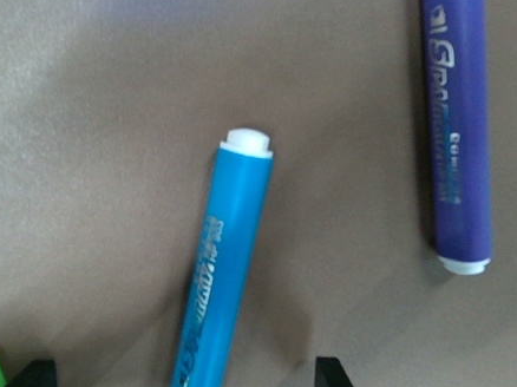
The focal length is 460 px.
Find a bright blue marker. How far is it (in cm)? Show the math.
Position in the image: (215, 313)
Opposite edges: (186, 302), (237, 314)
Apparent size = √((237 − 186)² + (314 − 302)²) = 52 px
Physical size ≈ 1.5 cm
Distance from the camera = focal length × physical size / apparent size = 460 × 1.5 / 52 = 13.3 cm
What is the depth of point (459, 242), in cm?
13.8
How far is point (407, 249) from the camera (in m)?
0.148
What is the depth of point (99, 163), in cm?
13.2
